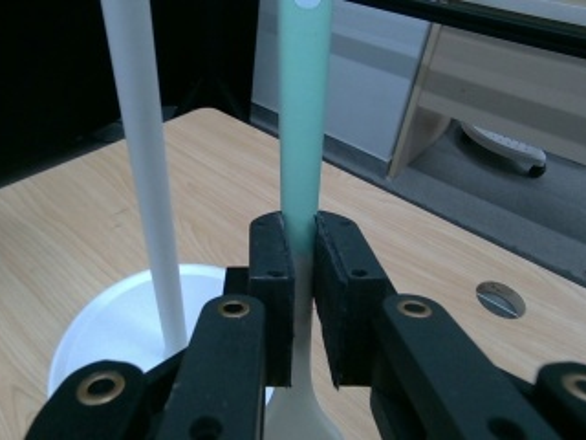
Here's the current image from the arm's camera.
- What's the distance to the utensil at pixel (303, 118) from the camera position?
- About 8.5 centimetres
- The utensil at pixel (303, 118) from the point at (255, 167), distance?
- About 50.2 centimetres
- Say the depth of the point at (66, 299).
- About 37.5 centimetres
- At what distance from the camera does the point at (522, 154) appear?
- About 173.3 centimetres
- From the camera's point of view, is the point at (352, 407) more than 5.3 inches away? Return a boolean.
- True
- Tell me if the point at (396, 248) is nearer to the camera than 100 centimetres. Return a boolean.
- True
